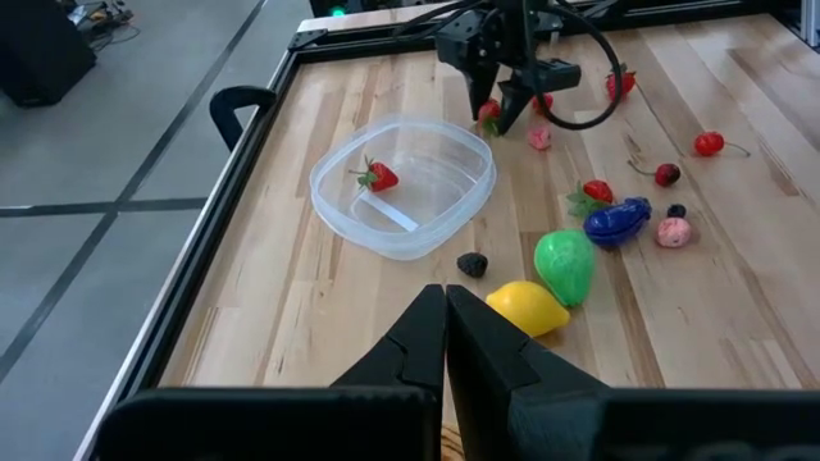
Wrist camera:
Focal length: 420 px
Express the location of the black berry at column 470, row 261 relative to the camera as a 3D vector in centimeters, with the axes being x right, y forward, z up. (5.3, 38.2, -2.5)
